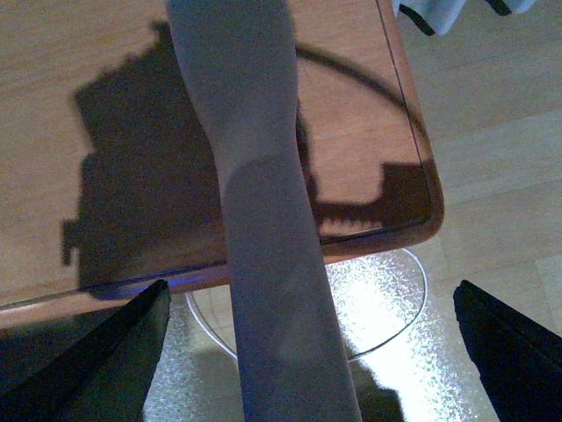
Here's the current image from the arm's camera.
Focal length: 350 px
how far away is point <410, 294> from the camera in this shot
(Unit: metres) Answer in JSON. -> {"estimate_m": 0.611}
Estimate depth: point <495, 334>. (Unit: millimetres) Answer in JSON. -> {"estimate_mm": 83}
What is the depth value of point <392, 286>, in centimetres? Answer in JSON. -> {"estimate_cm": 61.7}
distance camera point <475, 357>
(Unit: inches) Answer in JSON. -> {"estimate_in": 3.6}
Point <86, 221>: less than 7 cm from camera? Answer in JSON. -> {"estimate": false}
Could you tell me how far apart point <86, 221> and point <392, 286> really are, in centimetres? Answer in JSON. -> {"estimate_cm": 55.2}
